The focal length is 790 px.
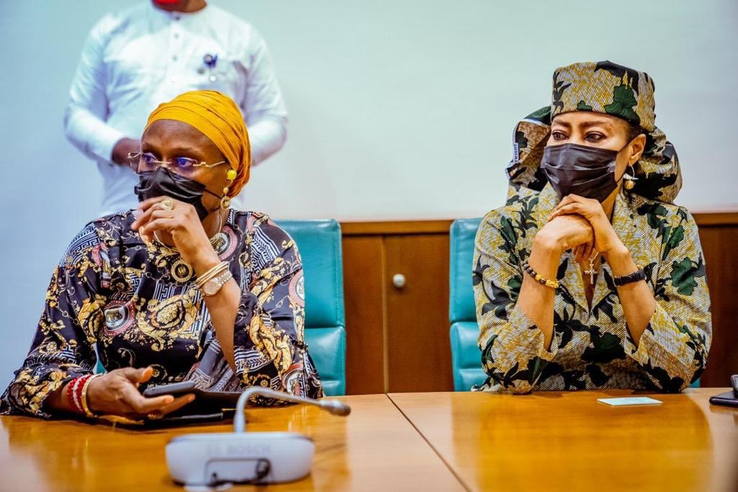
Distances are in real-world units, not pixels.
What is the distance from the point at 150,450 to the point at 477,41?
2.40 meters

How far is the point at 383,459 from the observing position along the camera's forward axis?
3.55 feet

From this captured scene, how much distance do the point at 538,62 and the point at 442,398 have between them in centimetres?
196

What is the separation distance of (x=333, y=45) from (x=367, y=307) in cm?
118

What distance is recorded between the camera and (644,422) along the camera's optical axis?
1.31 metres

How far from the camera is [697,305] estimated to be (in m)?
1.79

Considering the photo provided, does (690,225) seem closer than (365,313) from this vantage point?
Yes

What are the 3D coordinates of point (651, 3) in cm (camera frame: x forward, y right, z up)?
(317, 114, 97)

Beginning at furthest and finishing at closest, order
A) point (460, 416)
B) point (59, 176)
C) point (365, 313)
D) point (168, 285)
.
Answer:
point (59, 176) → point (365, 313) → point (168, 285) → point (460, 416)

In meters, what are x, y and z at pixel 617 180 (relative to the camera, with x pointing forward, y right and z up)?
(1.88, 0.59, 0.16)

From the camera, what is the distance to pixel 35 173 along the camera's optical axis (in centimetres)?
304

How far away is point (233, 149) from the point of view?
1.85m

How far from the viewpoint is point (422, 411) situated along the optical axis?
56.2 inches

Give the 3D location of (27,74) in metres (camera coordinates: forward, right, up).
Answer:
(3.04, -1.31, 0.66)

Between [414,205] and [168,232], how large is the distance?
151cm

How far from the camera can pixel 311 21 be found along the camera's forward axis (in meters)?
3.10

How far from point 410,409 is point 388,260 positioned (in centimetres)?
109

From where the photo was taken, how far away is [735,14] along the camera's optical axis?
3195 millimetres

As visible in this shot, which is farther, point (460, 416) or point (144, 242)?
point (144, 242)

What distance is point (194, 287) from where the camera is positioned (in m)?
1.72

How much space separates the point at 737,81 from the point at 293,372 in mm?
2454

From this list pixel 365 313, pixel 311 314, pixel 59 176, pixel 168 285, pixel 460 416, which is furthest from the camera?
pixel 59 176

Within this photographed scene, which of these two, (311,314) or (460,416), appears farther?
(311,314)
